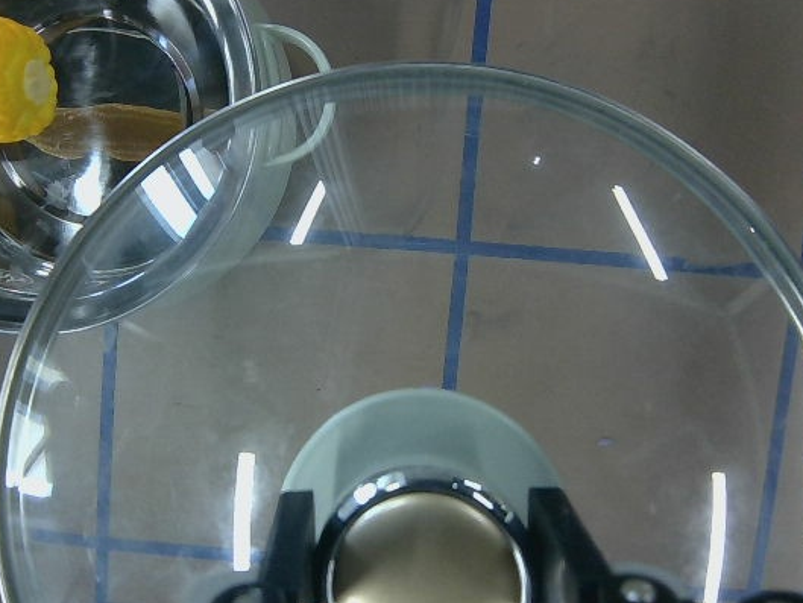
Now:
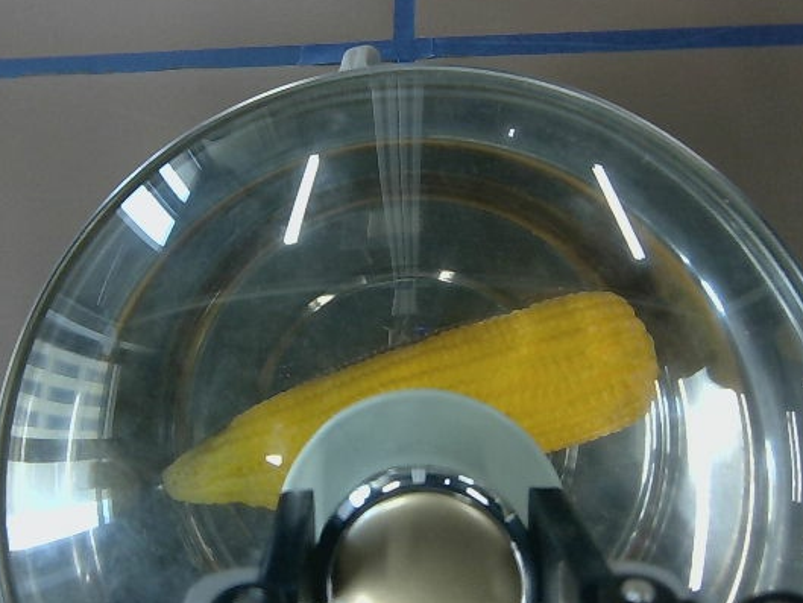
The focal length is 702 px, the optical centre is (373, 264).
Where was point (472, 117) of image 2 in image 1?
out of view
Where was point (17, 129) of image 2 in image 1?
out of view
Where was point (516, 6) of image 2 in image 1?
out of view
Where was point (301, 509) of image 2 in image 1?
on the gripper
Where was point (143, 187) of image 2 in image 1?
out of view
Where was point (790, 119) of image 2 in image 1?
out of view
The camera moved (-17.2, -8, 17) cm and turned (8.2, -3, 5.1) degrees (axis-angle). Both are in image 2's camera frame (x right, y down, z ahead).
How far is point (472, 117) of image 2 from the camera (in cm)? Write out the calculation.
Same point in image 1: out of view, so can't triangulate
Estimated depth: about 22.3 cm
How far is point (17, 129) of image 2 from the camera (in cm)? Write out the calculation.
Same point in image 1: out of view, so can't triangulate
Estimated depth: about 35.0 cm
